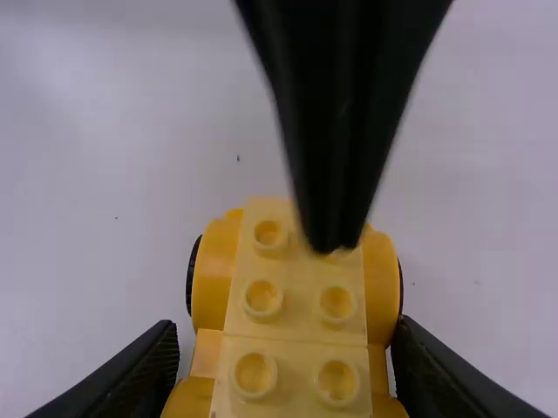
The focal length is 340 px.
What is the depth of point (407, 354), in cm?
8.0
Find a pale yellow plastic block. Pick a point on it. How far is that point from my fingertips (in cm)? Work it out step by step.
Where the fingertips would meet: pixel (282, 338), depth ~ 9.5 cm
Pale yellow plastic block: pixel (291, 293), depth ~ 7.6 cm
Forward = object depth - fingertip depth = 7.6 - 9.5 = -1.9 cm
Right of the fingertips ~ 0.2 cm
Down from the fingertips ~ -1.7 cm
Distance = sqrt(forward**2 + right**2 + down**2) = sqrt((-1.9)**2 + 0.2**2 + (-1.7)**2) = 2.6 cm
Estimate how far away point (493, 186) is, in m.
0.151
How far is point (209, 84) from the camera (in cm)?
18.7
